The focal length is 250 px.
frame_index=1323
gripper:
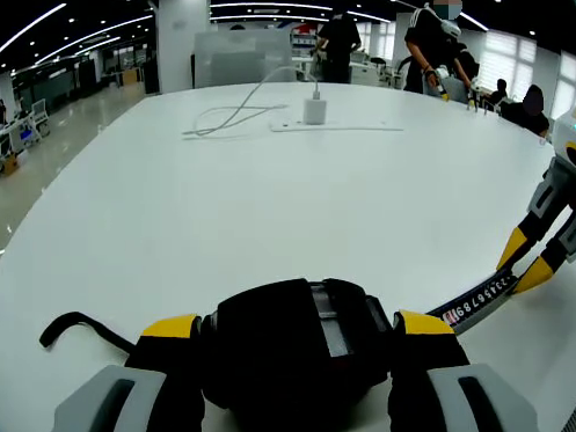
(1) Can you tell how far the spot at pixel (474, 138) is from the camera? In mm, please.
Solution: 531
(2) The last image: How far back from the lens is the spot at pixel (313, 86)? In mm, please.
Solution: 900
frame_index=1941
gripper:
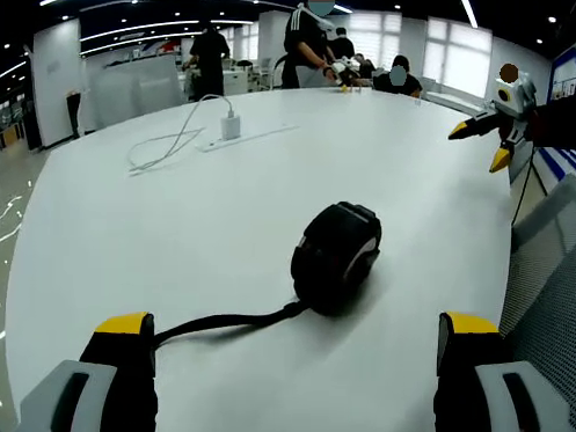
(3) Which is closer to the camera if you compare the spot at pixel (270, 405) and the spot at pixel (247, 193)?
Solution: spot at pixel (270, 405)
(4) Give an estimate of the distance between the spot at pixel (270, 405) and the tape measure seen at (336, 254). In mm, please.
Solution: 124
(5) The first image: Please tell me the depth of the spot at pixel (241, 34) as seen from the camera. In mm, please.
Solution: 865
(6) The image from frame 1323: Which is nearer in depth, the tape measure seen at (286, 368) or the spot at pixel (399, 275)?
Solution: tape measure seen at (286, 368)
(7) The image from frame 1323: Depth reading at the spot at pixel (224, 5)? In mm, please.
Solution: 4233
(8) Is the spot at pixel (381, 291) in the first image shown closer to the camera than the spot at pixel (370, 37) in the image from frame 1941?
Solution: Yes
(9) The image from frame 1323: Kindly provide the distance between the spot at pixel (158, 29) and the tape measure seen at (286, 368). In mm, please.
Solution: 4557
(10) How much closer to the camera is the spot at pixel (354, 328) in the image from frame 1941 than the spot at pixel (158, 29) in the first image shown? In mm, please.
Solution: 2504
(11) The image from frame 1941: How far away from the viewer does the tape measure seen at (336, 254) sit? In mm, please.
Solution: 170
